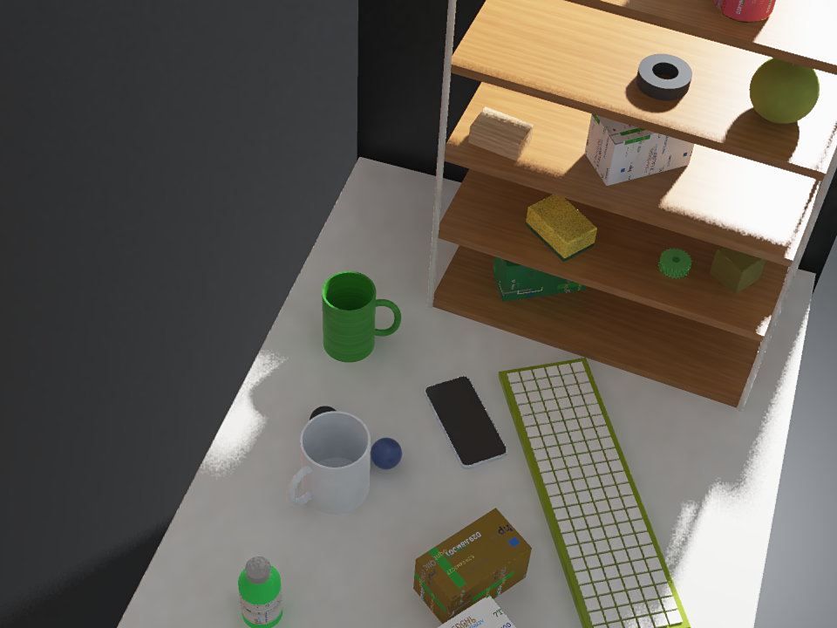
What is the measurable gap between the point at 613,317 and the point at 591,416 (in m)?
0.188

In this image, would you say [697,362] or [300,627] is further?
[697,362]

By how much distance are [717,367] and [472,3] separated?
629 millimetres

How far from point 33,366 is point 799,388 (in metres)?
1.651

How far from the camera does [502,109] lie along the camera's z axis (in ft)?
5.950

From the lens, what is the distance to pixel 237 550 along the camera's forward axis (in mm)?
1716

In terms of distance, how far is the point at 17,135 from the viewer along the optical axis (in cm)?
331.9

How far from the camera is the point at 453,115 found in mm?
2086

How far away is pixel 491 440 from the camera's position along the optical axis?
183.1 centimetres

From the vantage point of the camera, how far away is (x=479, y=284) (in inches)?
78.98

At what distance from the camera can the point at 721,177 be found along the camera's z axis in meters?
1.746

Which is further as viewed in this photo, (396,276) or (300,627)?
(396,276)

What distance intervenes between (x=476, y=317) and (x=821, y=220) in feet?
1.774

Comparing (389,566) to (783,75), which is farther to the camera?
(389,566)

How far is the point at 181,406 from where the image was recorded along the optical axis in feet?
9.229

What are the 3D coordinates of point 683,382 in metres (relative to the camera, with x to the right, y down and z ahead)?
(0.377, 0.097, 1.904)

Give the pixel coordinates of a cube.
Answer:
(736,269)

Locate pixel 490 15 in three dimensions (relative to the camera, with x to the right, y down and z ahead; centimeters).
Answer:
(9.1, -38.0, 170.4)
